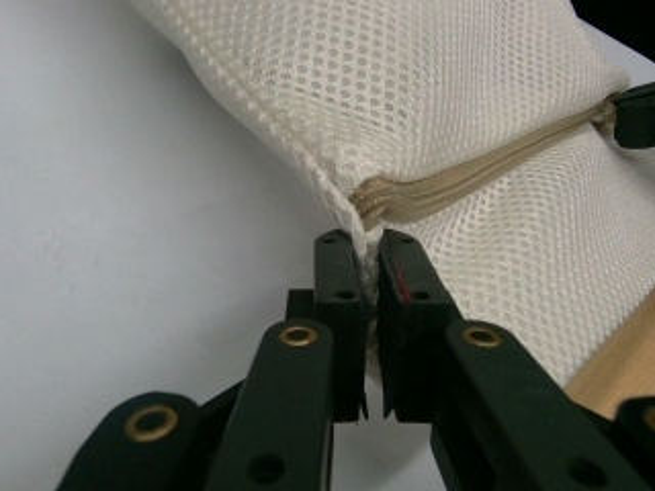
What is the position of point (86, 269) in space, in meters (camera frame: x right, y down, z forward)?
(-0.075, 0.007, 0.136)

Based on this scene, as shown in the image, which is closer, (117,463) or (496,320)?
(117,463)

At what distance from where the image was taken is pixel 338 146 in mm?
109

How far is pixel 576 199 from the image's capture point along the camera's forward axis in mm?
188

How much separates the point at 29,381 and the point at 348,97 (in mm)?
115

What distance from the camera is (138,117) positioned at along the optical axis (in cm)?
18.2

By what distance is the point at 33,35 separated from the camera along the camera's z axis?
0.195 m

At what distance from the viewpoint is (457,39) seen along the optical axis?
174mm

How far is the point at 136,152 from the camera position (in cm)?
17.0

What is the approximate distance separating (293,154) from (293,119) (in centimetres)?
1.0

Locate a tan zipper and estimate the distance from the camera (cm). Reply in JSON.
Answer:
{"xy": [482, 168], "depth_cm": 17.2}

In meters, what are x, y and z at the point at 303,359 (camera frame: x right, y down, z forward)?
(-0.004, 0.017, 0.066)

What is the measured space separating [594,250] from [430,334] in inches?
5.45

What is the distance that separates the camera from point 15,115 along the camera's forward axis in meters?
0.165

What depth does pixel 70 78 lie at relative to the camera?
18.5 centimetres

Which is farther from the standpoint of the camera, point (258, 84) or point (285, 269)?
point (285, 269)

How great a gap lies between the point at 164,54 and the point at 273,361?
19.7 centimetres

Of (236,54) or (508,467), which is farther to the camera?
(236,54)
